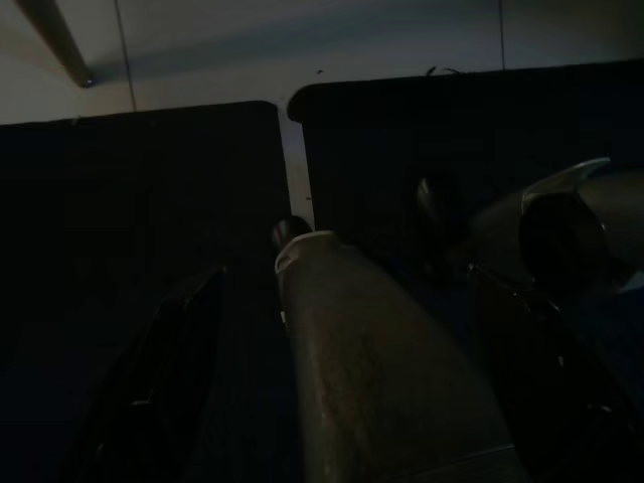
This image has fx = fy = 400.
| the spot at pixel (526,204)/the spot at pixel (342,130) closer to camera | the spot at pixel (526,204) |
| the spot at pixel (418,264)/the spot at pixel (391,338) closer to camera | the spot at pixel (391,338) |
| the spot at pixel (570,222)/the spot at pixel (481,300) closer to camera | the spot at pixel (481,300) |
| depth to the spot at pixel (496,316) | 9.4 centimetres |
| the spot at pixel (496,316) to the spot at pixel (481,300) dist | 0.8 centimetres |
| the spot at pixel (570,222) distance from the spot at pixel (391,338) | 23.1 centimetres |
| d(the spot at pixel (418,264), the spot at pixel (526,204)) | 32.1 centimetres |
